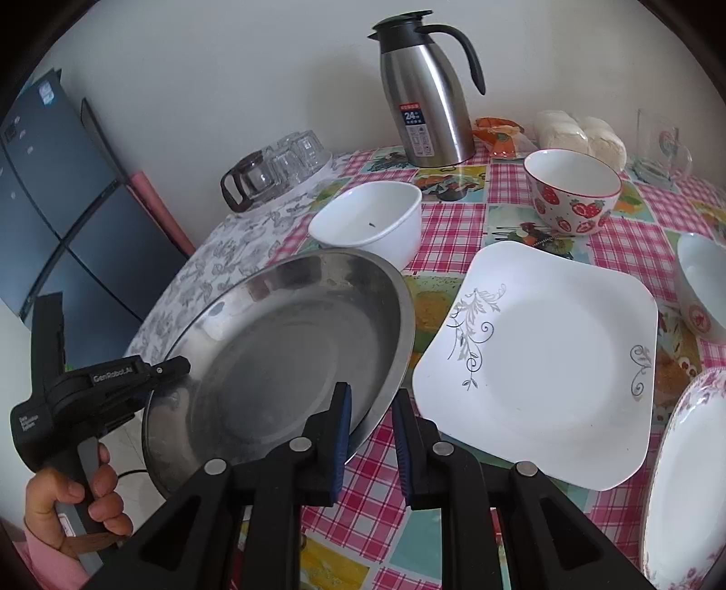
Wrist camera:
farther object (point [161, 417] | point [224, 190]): point [224, 190]
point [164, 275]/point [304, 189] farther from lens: point [164, 275]
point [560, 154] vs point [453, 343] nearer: point [453, 343]
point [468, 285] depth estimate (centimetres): 20.6
